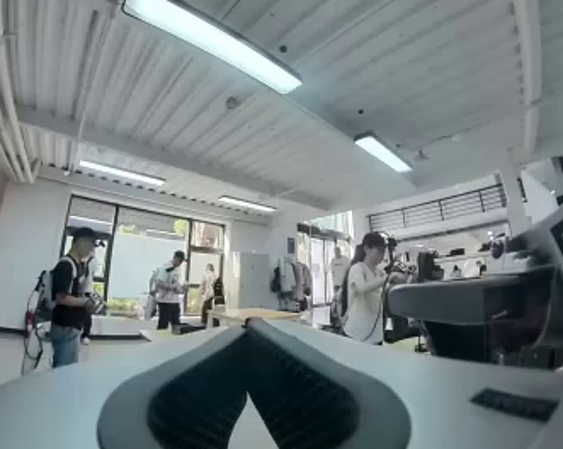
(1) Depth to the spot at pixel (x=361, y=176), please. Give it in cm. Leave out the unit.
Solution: 413.4
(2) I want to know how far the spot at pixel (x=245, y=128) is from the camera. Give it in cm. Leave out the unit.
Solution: 273.2
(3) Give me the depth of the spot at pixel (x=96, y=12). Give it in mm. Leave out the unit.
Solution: 1113
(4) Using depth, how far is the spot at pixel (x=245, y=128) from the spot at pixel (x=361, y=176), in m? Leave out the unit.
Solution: 2.233
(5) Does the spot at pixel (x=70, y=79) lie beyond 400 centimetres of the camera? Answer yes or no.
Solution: no
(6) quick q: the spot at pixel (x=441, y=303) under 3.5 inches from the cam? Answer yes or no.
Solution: no
